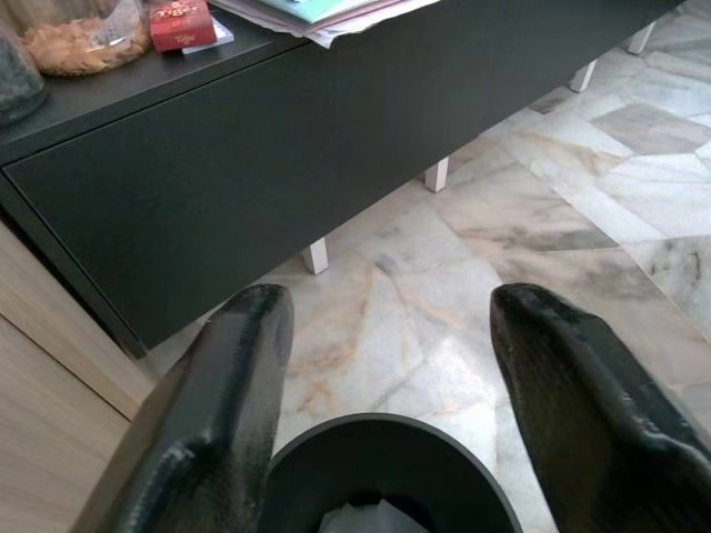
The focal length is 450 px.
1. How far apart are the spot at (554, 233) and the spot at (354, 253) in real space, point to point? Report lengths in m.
0.473 m or so.
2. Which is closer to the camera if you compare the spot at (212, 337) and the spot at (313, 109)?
The spot at (212, 337) is nearer.
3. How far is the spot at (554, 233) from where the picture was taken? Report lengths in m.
The camera is 1.061 m from the spot at (554, 233).
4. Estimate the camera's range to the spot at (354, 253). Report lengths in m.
It's 1.016 m away.
